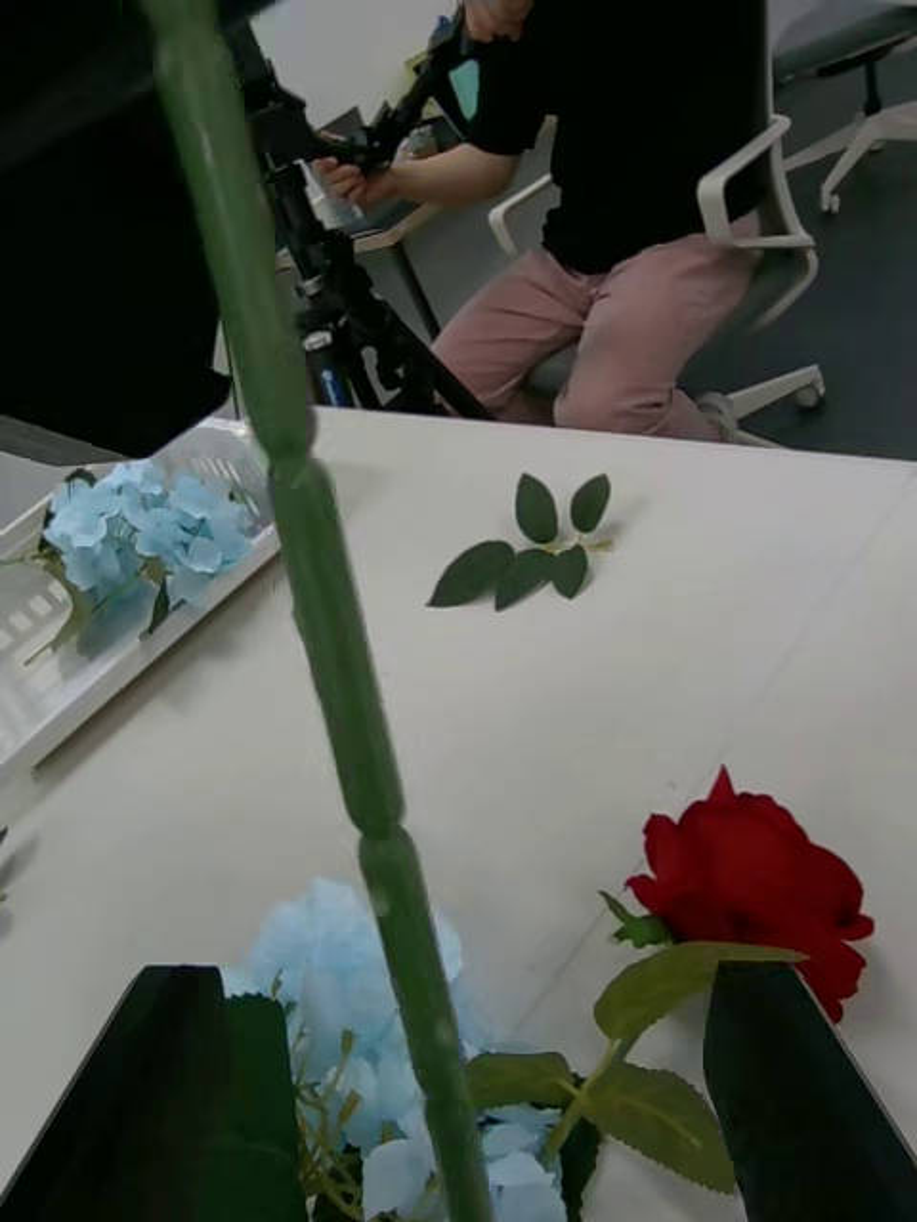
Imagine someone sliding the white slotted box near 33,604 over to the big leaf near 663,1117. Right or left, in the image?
Right.

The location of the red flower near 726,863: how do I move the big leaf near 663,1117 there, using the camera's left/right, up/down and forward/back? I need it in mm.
Right by 29 millimetres; up by 73 millimetres; forward by 26 millimetres.

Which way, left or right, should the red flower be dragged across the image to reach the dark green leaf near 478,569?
Left.

